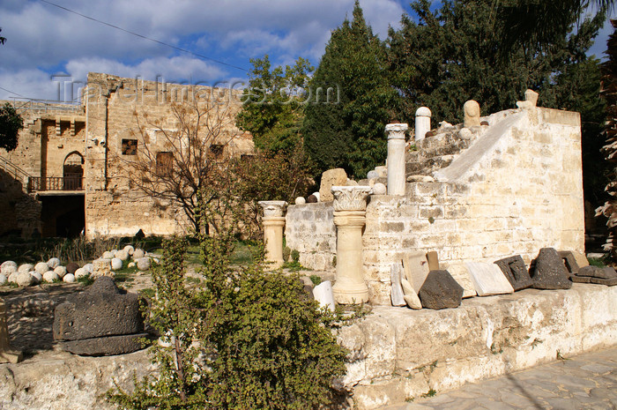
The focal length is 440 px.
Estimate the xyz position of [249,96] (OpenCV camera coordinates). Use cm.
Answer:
(-245, -453, 1834)

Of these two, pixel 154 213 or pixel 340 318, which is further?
pixel 154 213

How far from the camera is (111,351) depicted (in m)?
3.54

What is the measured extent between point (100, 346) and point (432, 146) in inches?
280

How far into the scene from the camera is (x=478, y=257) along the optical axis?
6.80m

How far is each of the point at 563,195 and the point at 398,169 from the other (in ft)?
12.6

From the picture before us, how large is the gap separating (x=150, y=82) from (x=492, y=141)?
15.0 metres

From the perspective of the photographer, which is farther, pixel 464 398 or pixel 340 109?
pixel 340 109

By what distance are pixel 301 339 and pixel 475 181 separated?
4.42 meters

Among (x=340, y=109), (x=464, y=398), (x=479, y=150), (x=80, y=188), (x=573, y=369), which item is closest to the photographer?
(x=464, y=398)

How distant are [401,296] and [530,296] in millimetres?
1830

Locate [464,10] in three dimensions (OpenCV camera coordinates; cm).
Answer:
(621, -774, 1744)

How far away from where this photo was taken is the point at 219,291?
3.45 m

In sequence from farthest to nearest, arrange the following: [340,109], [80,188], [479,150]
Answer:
[80,188] → [340,109] → [479,150]

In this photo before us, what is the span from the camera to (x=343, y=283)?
568 centimetres

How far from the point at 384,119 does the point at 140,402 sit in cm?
1266

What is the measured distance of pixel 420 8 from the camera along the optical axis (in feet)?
62.3

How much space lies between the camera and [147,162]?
1633cm

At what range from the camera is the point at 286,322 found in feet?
11.1

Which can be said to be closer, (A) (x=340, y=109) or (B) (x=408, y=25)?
(A) (x=340, y=109)

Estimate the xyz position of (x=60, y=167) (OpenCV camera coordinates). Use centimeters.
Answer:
(-1206, -184, 2134)

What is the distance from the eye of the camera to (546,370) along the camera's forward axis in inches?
223

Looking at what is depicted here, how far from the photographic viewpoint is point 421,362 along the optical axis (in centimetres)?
484
